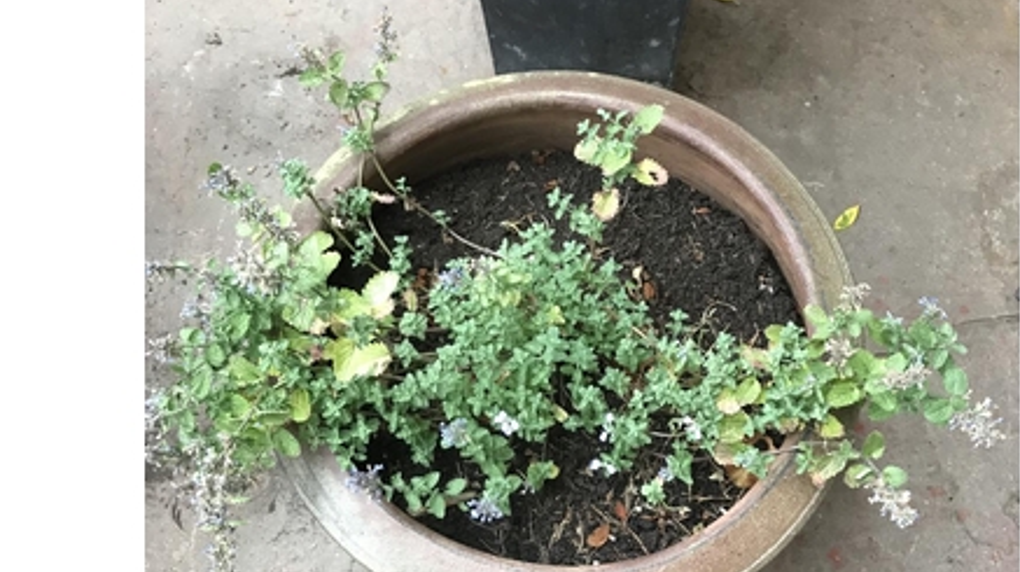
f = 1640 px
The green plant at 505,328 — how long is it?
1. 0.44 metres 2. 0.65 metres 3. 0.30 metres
2
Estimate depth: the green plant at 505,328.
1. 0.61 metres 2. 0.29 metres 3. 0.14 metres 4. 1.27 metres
4
